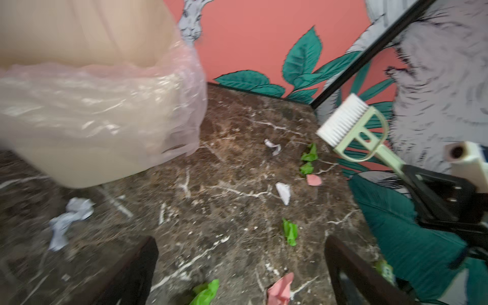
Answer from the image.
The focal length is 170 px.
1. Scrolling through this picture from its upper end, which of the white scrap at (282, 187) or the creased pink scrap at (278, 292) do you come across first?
the white scrap
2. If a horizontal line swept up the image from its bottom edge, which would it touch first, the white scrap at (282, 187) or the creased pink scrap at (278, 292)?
the creased pink scrap
